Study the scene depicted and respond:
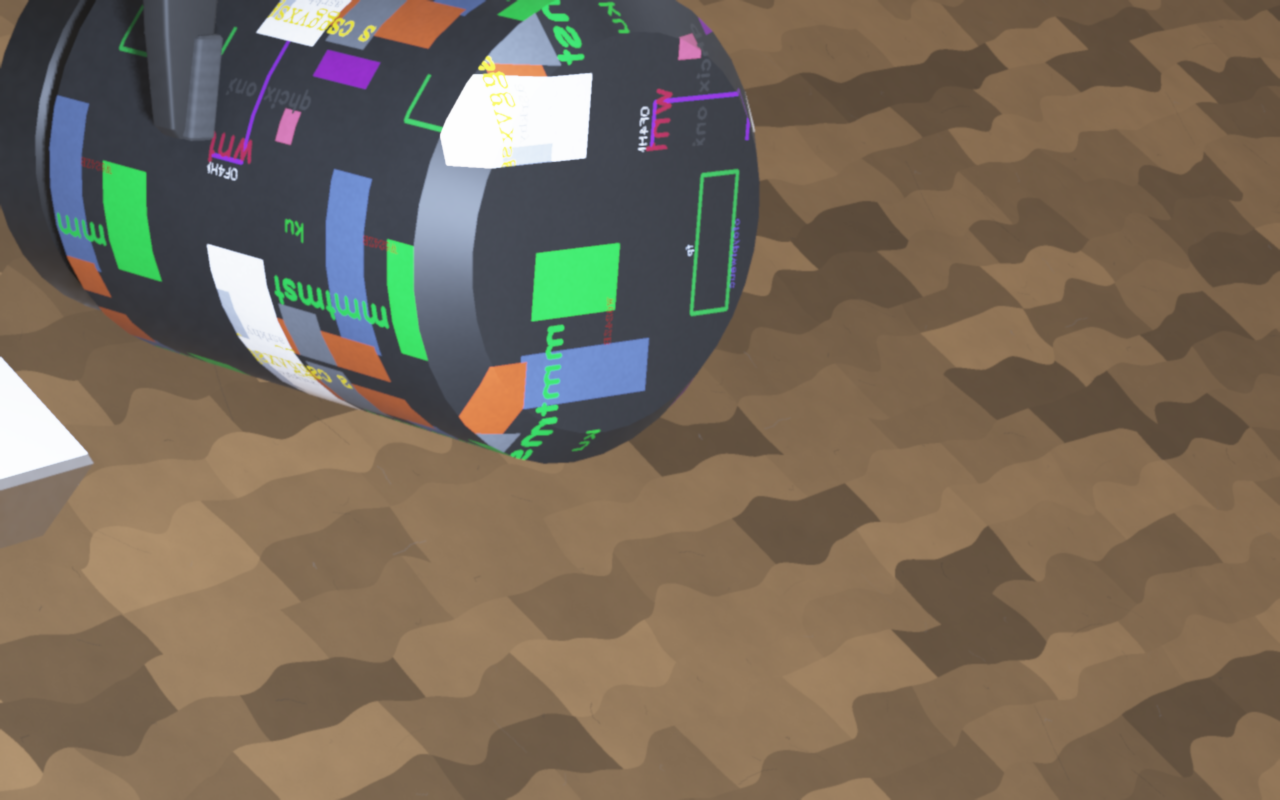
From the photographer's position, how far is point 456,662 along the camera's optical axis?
2550 millimetres

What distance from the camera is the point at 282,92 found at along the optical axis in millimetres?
780

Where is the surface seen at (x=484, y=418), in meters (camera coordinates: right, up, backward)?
(-0.023, -0.003, -0.772)

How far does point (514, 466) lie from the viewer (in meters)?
2.713

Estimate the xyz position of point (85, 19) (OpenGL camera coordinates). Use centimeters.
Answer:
(-8.5, 5.9, -81.2)

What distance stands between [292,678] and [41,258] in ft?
5.376

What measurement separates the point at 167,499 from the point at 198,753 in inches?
6.98

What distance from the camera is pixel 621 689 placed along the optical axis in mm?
2615

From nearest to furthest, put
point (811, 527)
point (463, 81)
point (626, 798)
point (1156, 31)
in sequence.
point (463, 81)
point (626, 798)
point (811, 527)
point (1156, 31)

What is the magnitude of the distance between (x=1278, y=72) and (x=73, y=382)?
4.440ft

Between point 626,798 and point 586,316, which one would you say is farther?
point 626,798

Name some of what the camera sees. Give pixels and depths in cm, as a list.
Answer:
- jar (403, 203): 75.9 cm

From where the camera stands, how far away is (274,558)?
252.8 centimetres

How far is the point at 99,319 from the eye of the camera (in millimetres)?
2595

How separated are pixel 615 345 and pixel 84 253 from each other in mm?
89

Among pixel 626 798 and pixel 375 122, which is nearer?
pixel 375 122

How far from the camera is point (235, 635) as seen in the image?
2463mm

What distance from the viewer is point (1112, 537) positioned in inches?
119.09
